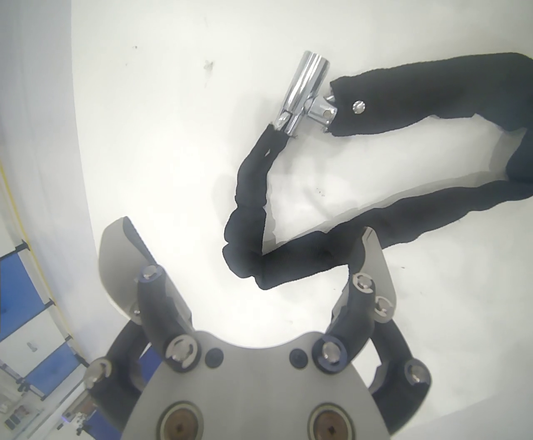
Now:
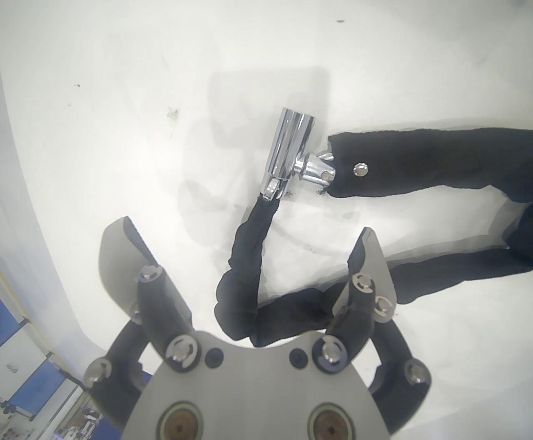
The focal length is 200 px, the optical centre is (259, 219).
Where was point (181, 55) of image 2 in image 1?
[219, 18]
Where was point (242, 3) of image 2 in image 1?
out of view
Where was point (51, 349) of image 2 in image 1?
[70, 333]
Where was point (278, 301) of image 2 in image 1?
[283, 247]
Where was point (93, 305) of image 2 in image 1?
hidden
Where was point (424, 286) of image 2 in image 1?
[426, 220]
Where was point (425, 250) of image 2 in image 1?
[428, 189]
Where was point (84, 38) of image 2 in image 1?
[145, 9]
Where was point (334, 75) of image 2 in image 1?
[340, 26]
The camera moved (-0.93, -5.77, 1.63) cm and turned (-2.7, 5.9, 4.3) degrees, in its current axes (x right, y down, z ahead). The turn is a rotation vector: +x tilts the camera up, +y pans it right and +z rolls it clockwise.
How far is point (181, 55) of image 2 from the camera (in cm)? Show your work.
In image 1: (219, 18)
Lens distortion: too large to triangulate
Depth ~ 11.4 cm
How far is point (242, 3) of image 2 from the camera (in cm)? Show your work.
In image 1: out of view, so can't triangulate
Depth ~ 9.6 cm
